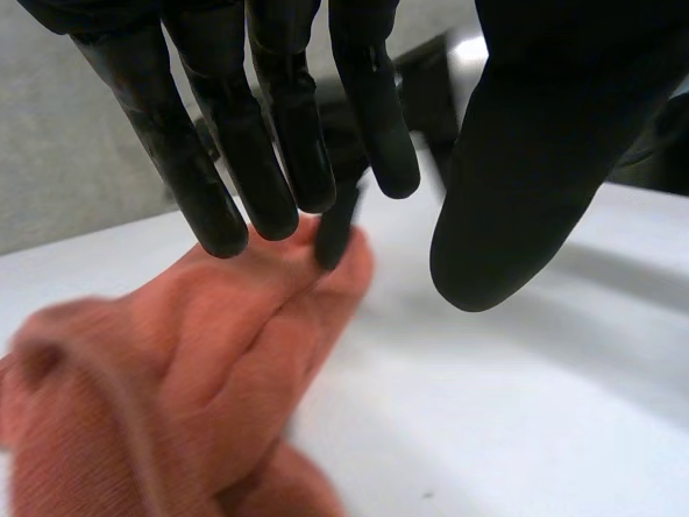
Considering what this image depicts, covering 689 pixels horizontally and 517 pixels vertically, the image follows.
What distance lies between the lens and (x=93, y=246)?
0.679 m

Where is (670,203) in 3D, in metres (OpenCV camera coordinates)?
(0.463, -0.079, 0.633)

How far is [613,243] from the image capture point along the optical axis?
0.524 meters

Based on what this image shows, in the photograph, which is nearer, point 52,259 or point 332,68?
point 52,259

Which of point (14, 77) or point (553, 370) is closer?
point (553, 370)

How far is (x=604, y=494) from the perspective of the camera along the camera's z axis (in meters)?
0.250

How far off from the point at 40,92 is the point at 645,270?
79.8 centimetres

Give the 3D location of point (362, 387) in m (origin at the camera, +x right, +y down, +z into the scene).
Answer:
(0.014, 0.098, 0.346)

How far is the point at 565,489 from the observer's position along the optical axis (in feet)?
0.836

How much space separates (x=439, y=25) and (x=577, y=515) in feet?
3.302

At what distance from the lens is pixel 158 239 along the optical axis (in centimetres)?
69.1

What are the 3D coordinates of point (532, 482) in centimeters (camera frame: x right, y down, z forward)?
(10.9, 13.1, 26.0)

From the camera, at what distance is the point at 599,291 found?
43.6 cm

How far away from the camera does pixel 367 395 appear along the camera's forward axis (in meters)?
0.336

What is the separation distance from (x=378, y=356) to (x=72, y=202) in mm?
579

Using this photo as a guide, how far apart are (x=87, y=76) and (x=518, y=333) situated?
2.227ft

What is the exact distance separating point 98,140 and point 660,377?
2.500 feet

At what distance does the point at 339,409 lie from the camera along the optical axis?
1.073 feet

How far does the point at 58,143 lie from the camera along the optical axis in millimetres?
674

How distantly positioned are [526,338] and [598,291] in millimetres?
113

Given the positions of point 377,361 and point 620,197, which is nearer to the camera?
point 377,361

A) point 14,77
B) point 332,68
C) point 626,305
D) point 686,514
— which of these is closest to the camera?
point 686,514

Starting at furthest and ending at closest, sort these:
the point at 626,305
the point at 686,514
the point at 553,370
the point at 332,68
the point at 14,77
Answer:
the point at 332,68 → the point at 14,77 → the point at 626,305 → the point at 553,370 → the point at 686,514
